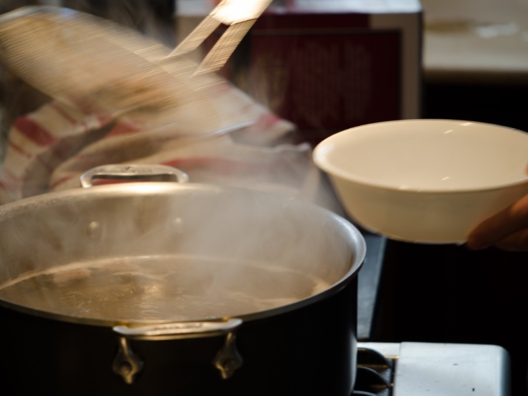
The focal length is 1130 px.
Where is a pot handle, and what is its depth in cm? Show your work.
Location: (177, 331)
Edge pixels: (118, 349), (234, 340)
Size in pixels = √((234 - 118)² + (349 - 340)²) = 116 px
Real size ≈ 7.7 cm
Depth = focal length × real size / size in pixels = 1130 × 7.7 / 116 = 75.0 cm
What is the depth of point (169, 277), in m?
1.01
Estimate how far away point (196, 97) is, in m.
0.91
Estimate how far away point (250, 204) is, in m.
0.99
